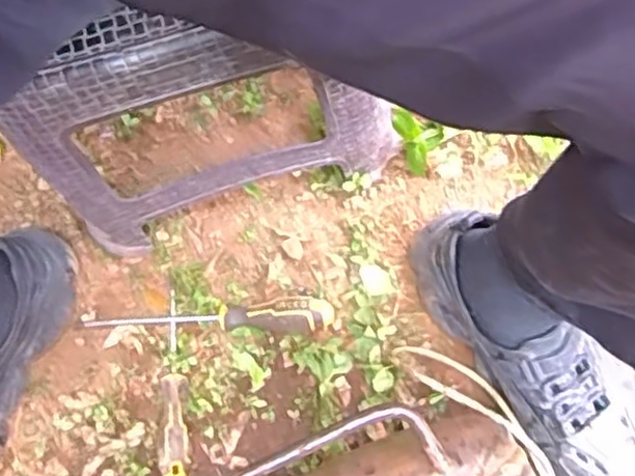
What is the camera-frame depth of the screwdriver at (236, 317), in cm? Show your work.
Edge pixels: (81, 321), (334, 320)
Real span across the line of sight ≈ 24.5 cm
Apparent span = √((334 - 81)² + (321 - 320)²) = 253 px
Focal length ≈ 710 px
Depth = focal length × real span / apparent span = 710 × 24.5 / 253 = 68.8 cm
